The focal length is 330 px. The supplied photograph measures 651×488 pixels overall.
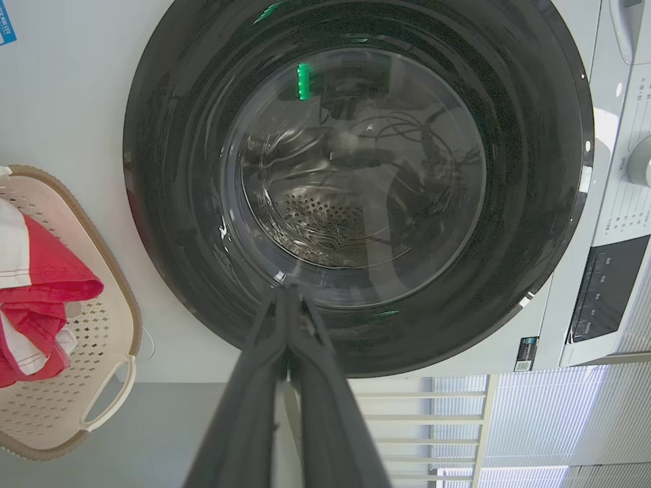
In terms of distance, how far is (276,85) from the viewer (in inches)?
12.77

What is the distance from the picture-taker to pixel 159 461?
66.4cm

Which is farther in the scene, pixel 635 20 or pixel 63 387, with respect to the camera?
pixel 63 387

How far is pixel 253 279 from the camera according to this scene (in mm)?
404

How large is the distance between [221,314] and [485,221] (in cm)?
32.0

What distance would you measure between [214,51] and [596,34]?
332mm

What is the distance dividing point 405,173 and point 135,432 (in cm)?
66.3

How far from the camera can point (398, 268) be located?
41.7 centimetres

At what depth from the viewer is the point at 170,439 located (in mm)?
709

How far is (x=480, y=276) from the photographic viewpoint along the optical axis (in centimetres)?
37.6

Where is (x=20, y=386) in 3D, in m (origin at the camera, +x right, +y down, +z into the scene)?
(-0.365, 0.172, 0.358)

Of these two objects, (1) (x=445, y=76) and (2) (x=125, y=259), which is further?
(2) (x=125, y=259)

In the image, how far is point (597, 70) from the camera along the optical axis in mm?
302

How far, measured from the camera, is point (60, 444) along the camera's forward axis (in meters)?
0.311

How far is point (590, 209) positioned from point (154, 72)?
1.512 ft

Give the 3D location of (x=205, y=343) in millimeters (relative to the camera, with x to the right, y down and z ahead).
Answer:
(-177, 149, 480)

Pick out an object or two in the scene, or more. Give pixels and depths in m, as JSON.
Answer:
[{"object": "cream basket", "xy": [100, 319], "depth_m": 0.432}, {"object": "white washing machine", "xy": [60, 109], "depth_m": 0.328}, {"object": "control panel", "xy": [605, 292], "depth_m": 0.426}]
